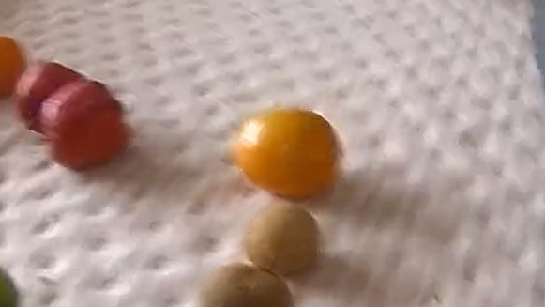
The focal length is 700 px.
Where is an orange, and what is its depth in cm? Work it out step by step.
Position in the image: (283, 148)
Edges: (234, 153), (339, 153)
Size in pixels = 339 - 234 = 105 px
True size ~ 3.8 cm
Distance = focal length * true size / size in pixels = 700 * 3.8 / 105 = 25.3 cm
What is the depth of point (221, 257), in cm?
23.3
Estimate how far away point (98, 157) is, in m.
0.27
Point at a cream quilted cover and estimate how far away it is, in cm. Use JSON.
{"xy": [216, 8], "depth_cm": 39.0}
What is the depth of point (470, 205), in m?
0.24
